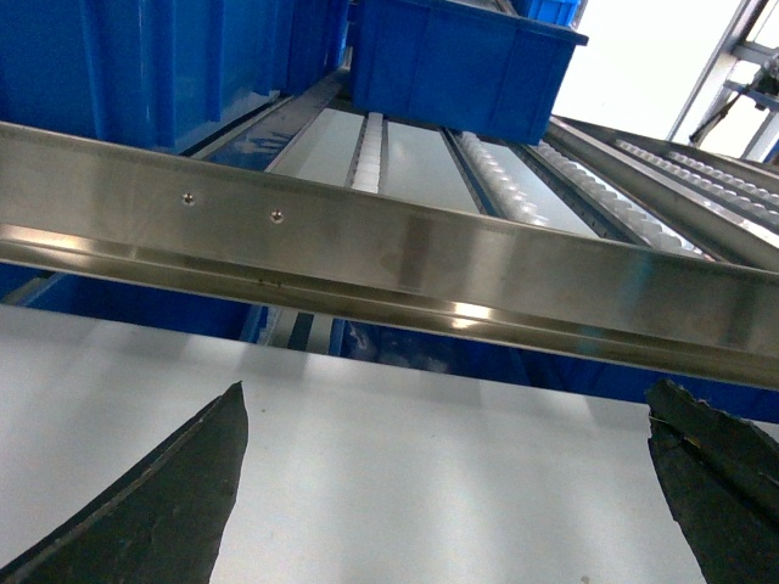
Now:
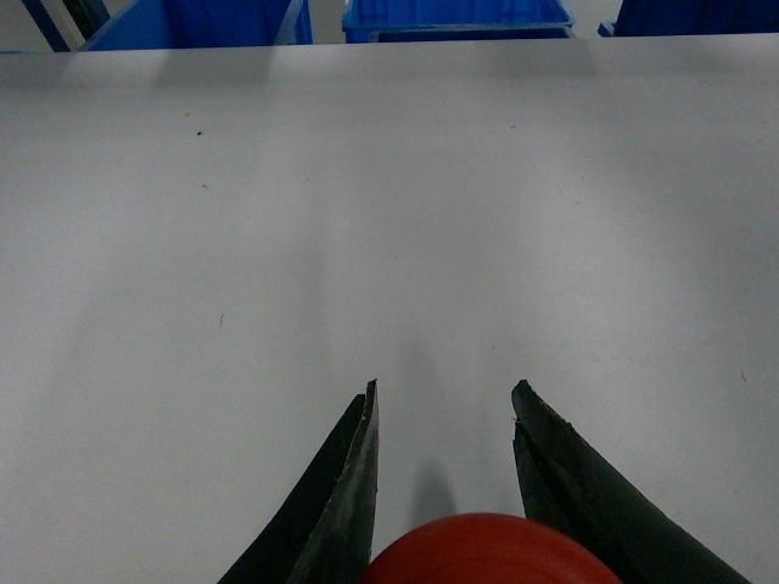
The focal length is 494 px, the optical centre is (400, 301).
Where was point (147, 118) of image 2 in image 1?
hidden
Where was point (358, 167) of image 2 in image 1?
[354, 454]
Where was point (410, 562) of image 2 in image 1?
on the gripper
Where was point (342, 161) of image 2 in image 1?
[345, 448]
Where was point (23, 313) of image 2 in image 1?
hidden
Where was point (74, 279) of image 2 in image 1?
hidden
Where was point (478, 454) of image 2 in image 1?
out of view
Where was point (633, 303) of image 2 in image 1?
[483, 562]
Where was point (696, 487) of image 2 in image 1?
out of view
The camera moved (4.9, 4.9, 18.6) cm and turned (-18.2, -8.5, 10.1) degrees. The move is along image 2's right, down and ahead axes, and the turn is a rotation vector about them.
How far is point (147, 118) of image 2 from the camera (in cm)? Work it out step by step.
Same point in image 1: hidden, so can't triangulate
Depth by eye ≈ 22.3 cm
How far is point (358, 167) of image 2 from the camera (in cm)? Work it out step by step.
Same point in image 1: (354, 454)
Lens distortion: small
Without the rotation = (354, 454) rotated by (18.2, 8.5, -10.1) degrees = (441, 292)
Parallax in y = 292 - 167 = 125 px
Pixels from centre = 292 - 301 = -9 px
Depth = (focal length * move down - pixels from centre * move ahead) / parallax = (494 * 4.9 - (-9) * 18.6) / 125 = (2420.6 - (-167.4)) / 125 = 2588 / 125 = 20.7 cm
